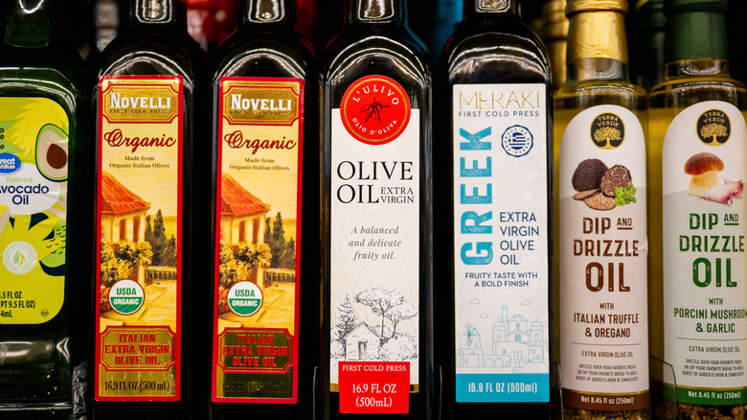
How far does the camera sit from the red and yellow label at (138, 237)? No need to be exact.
Approximately 55 centimetres.
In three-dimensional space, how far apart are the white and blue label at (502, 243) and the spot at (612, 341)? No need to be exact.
~8 centimetres
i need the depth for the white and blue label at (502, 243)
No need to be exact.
Its depth is about 55 centimetres.
